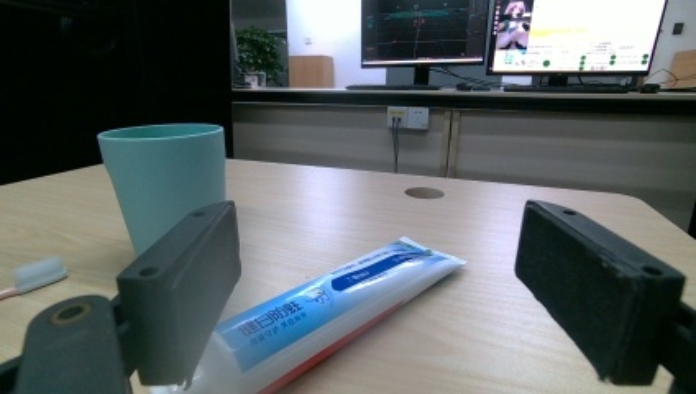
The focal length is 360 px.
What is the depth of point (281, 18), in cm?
262.5
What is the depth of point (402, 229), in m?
0.34
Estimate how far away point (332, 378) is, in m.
0.17
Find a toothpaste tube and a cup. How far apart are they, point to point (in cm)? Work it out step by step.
Toothpaste tube: pixel (271, 342), depth ≈ 15.1 cm
Cup: pixel (163, 158), depth ≈ 23.6 cm
Gap in the image plane ≈ 12.5 cm
Depth gap = 23.6 − 15.1 = 8.5 cm
Straight-line distance = √(gap in the image plane² + depth gap²) = √(12.5² + 8.5²) = 15.1 cm
